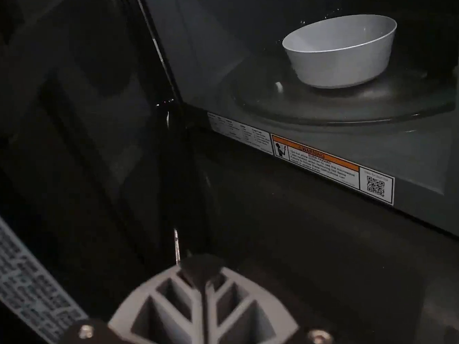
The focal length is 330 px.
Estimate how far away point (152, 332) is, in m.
0.09
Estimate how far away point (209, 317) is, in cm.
8.4
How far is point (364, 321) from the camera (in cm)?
20.4
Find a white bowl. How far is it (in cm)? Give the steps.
Position in the image: (341, 52)
Endpoints: (290, 60), (392, 44)
Size in the image = √((392 - 290)² + (60 - 44)²) = 103 px
True size ≈ 10.0 cm
Depth = focal length × true size / size in the image = 330 × 10.0 / 103 = 32.0 cm
